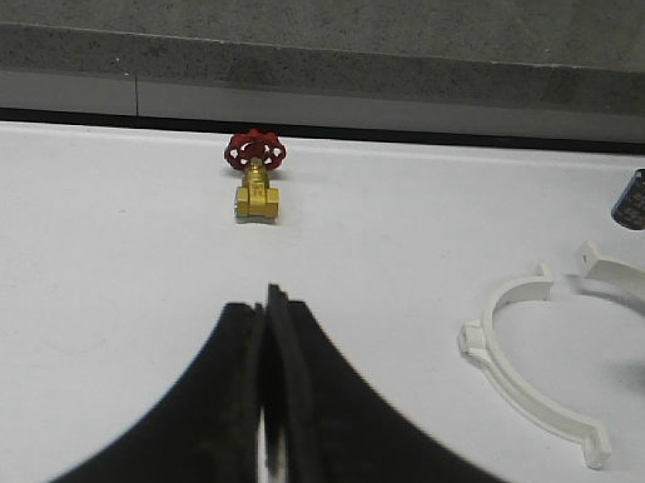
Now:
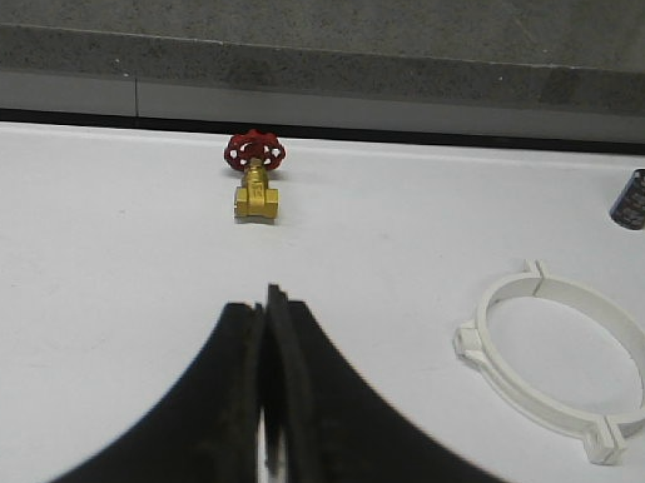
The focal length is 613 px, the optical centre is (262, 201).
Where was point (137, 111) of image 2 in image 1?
[137, 111]
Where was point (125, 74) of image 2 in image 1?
[126, 73]
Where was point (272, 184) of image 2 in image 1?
[273, 184]
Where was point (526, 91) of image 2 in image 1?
[528, 91]
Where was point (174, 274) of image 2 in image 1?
[175, 274]
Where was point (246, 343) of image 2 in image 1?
on the gripper
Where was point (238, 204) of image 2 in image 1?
[239, 204]
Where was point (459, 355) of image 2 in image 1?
[462, 353]
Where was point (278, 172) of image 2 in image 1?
[279, 171]
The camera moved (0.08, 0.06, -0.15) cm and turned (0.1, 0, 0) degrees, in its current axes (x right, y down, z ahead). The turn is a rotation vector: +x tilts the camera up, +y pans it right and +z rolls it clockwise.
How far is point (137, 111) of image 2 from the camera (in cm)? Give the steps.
Match in image 1: (137, 111)
Lens distortion: small
Without the rotation = (137, 111) rotated by (-0.1, 0, 0) degrees = (137, 112)
Disparity in y = 112 − 111 = 1 px, too small to triangulate
Estimated depth ≈ 57.9 cm
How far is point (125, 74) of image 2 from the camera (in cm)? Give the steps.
Match in image 1: (126, 73)
Lens distortion: small
Without the rotation = (126, 73) rotated by (-0.1, 0, 0) degrees = (126, 74)
Disparity in x = 126 − 125 = 1 px, too small to triangulate
Estimated depth ≈ 54.2 cm
